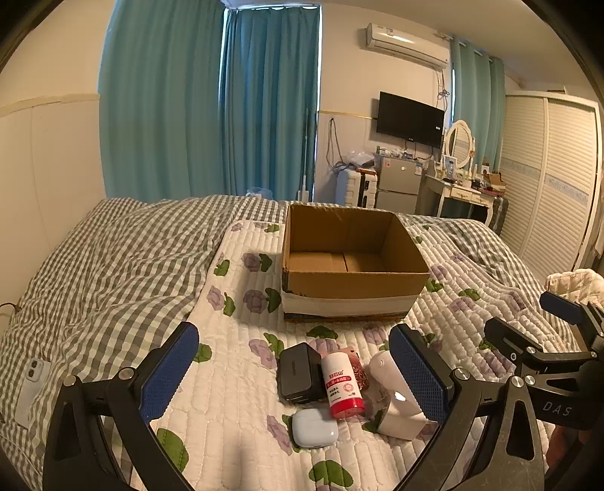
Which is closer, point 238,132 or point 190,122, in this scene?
point 190,122

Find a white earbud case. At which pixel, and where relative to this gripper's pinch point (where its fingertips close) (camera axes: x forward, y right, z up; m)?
(314, 428), offset (0.064, 0.023, -0.142)

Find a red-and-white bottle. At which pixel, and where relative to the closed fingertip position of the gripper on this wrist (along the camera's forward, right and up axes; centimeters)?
(341,386), offset (8.8, 5.2, -10.1)

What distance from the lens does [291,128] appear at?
78.90 inches

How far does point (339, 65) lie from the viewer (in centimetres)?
161.2

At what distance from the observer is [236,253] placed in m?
0.448

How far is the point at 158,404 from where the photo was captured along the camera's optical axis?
62 mm

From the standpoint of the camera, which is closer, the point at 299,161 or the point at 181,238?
the point at 181,238

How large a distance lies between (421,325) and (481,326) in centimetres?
12.3

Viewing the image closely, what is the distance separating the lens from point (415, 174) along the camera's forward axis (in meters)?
1.726

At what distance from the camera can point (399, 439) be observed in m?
0.186

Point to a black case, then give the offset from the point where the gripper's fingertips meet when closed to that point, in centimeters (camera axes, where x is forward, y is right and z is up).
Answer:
(297, 372), offset (11.5, 0.6, -9.6)

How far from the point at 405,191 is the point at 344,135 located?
0.784 m

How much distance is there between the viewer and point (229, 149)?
207.0 cm

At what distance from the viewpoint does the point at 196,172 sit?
1.580 metres

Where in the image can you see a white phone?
(31, 379)

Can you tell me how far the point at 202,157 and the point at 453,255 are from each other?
1.824m

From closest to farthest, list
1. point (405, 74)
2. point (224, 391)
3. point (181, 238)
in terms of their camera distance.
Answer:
point (224, 391) < point (181, 238) < point (405, 74)

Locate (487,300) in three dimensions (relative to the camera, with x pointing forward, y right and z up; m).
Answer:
(0.267, 0.306, -0.066)

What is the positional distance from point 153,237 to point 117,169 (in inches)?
28.89

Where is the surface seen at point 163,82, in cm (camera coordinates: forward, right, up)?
(89.3, -75.1, 102.0)
